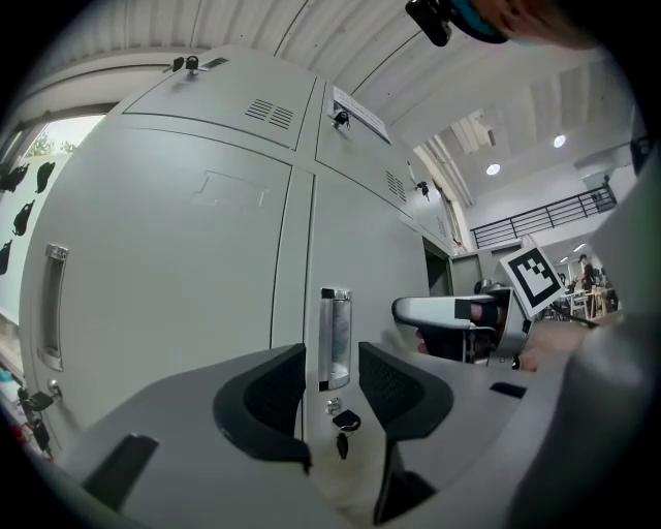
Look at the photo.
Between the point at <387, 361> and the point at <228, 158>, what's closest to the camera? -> The point at <387, 361>.
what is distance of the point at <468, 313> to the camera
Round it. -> Approximately 11 cm.
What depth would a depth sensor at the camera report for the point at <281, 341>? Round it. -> Approximately 13 cm.
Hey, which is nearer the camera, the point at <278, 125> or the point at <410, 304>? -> The point at <410, 304>.
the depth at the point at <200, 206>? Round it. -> Approximately 11 cm.
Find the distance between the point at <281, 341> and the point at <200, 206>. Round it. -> Approximately 14 cm.
